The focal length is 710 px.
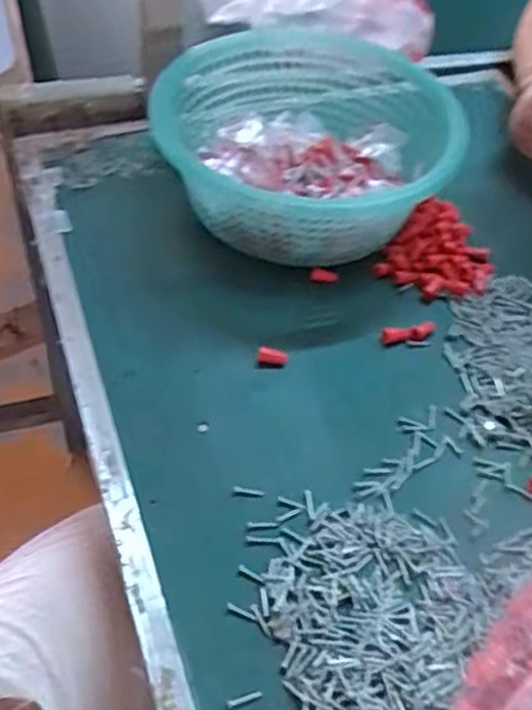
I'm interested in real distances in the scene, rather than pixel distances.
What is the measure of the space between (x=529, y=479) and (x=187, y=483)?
0.25m

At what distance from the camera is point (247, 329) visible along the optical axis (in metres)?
0.60

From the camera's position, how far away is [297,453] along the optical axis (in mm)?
523

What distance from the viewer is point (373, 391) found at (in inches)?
22.36

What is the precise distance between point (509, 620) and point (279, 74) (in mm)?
582

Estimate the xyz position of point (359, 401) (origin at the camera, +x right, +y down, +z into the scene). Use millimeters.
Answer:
(74, 37, 559)

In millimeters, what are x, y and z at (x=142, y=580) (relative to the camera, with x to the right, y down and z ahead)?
(-80, 145, 454)

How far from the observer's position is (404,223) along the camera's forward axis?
66.0 cm

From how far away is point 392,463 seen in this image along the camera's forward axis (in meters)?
0.52

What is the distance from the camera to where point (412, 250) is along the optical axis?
655 millimetres

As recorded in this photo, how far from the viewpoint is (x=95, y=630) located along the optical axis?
0.44 metres

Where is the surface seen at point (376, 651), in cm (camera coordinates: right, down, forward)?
(6.8, 18.2, 43.3)

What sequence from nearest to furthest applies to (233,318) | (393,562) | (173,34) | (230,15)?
(393,562) < (233,318) < (173,34) < (230,15)

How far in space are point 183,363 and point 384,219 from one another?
21.0 centimetres

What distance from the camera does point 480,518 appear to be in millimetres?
501

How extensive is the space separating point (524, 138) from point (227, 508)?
0.50 meters

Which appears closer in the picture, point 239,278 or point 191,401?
point 191,401

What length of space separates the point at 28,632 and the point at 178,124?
1.660 feet

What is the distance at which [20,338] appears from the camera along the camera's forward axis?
1.31 m

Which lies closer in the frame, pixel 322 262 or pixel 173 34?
pixel 322 262

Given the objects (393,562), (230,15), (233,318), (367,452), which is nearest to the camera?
(393,562)

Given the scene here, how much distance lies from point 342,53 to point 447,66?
0.20 meters
